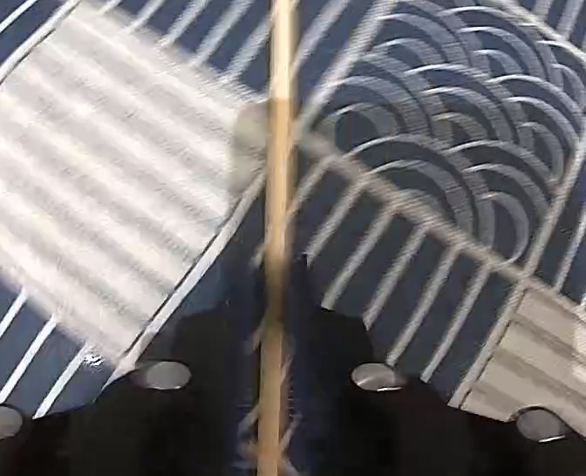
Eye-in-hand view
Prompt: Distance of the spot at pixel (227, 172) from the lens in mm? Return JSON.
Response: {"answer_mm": 133}

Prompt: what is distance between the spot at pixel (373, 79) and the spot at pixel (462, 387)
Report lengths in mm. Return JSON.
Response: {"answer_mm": 86}

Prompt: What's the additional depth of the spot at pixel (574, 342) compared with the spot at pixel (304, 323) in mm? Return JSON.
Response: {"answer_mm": 35}

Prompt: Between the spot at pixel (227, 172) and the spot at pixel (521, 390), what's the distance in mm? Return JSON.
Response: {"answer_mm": 99}

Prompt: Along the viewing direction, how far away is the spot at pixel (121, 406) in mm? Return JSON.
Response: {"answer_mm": 77}

